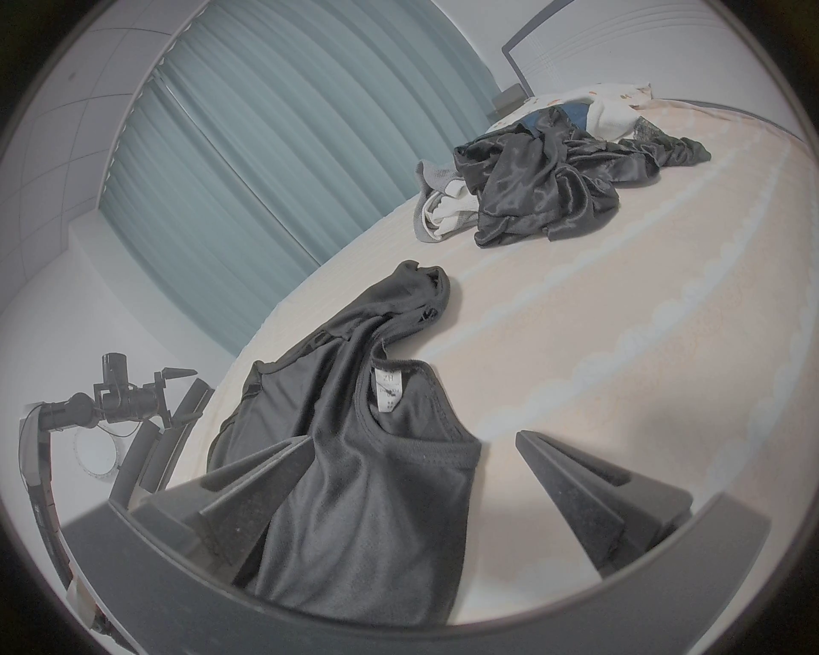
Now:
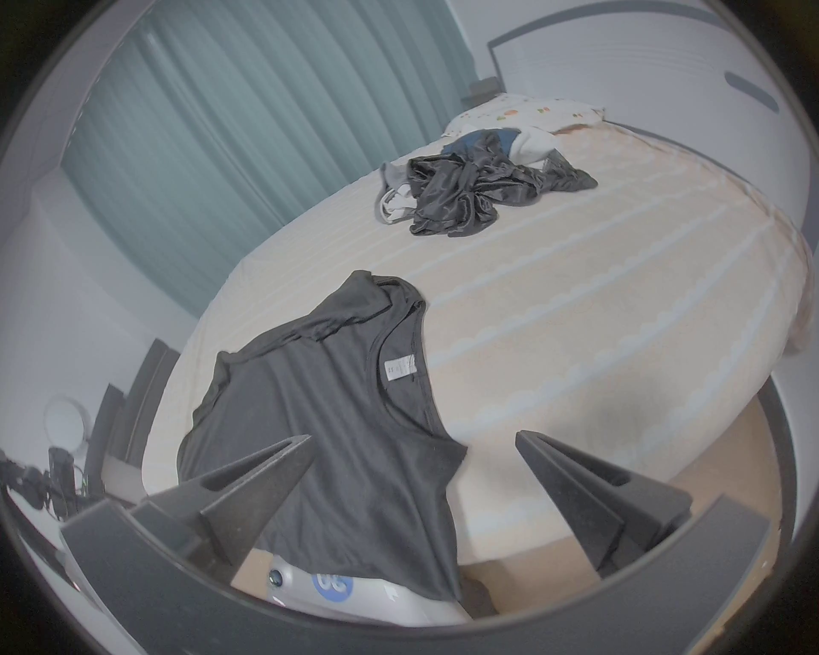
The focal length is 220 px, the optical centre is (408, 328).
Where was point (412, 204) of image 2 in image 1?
[471, 204]
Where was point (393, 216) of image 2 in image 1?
[442, 230]
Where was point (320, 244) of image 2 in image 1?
[350, 280]
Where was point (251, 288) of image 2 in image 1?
[276, 336]
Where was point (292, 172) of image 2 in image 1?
[325, 212]
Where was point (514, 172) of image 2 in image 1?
[608, 145]
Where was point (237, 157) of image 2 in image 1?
[270, 201]
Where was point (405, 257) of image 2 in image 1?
[478, 284]
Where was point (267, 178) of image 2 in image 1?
[301, 220]
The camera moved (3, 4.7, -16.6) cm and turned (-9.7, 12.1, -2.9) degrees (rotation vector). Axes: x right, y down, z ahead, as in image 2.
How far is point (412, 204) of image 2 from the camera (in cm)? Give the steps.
Match in image 1: (471, 204)
Lens distortion: too large to triangulate
Estimated depth ≈ 41.3 cm
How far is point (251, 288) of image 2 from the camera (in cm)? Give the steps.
Match in image 1: (276, 336)
Lens distortion: too large to triangulate
Estimated depth ≈ 69.8 cm
